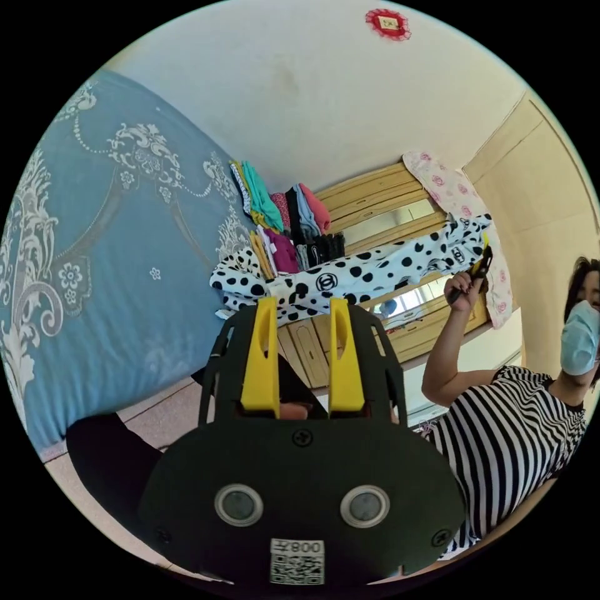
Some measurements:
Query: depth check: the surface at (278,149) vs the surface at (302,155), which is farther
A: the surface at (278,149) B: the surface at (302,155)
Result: B
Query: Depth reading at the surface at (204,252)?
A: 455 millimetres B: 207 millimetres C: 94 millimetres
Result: A
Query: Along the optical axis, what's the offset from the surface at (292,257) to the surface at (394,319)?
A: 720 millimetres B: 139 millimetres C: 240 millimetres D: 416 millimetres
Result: A
